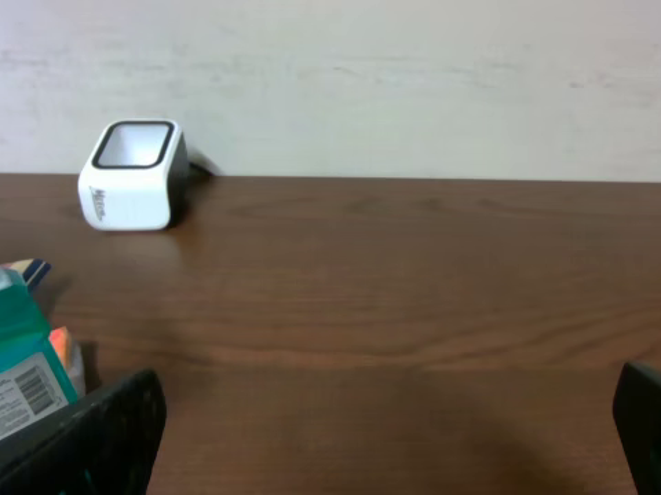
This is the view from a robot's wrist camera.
1. Are my fingertips within 10 centimeters of the pale green packet at x=7, y=382? Answer in JSON.
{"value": false}
